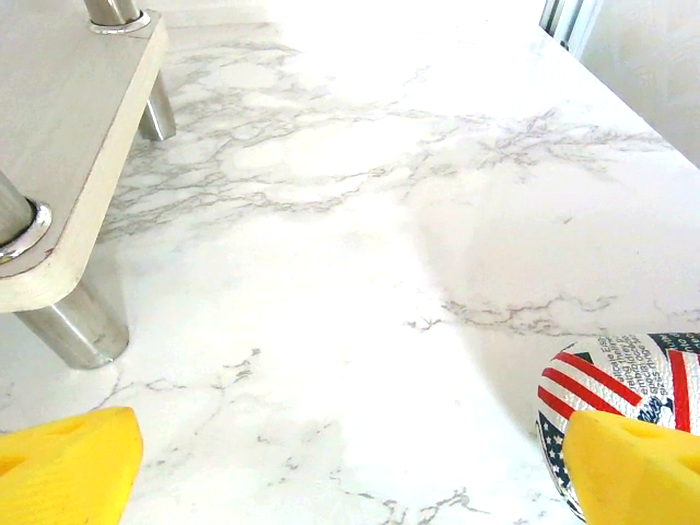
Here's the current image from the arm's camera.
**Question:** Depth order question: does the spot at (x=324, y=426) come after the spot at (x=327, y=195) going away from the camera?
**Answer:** nope

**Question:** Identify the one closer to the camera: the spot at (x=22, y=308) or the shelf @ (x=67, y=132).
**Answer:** spot at (x=22, y=308)

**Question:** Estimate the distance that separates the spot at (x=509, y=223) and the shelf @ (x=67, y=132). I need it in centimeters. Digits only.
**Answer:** 20.3

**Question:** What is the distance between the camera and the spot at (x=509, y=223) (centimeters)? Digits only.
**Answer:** 22.6

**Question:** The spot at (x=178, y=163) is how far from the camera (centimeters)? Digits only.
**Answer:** 25.7

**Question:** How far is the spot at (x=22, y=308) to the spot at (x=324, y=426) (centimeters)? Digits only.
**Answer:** 10.3

